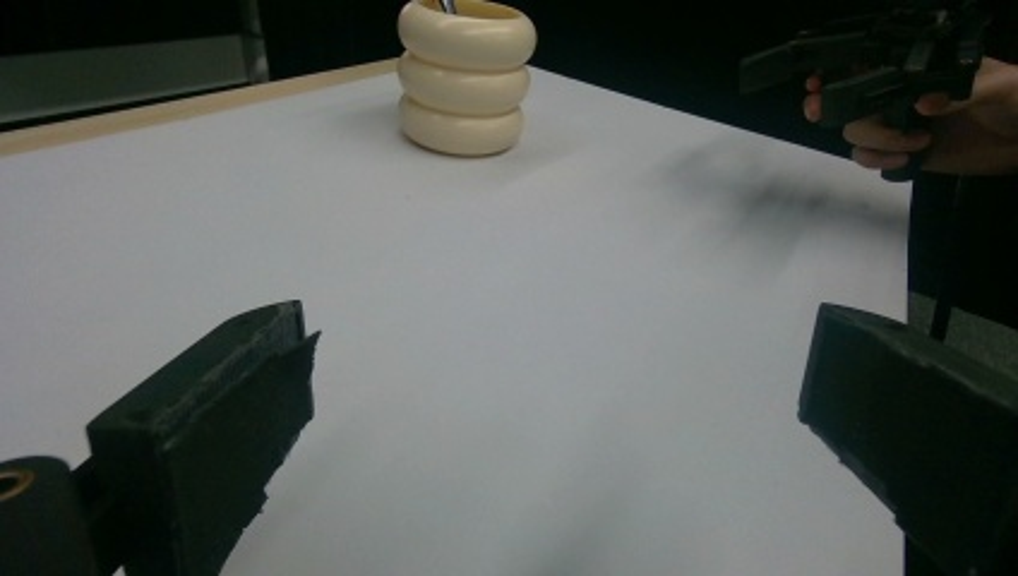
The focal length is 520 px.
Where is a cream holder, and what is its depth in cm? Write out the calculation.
Location: (464, 78)
Edge pixels: (399, 78), (529, 78)
Apparent size = 529 - 399 = 130 px
Real size ~ 9.7 cm
Distance = focal length * real size / apparent size = 520 * 9.7 / 130 = 38.8 cm
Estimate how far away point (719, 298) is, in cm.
29.7
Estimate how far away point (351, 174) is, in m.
0.36
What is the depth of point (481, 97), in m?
0.37
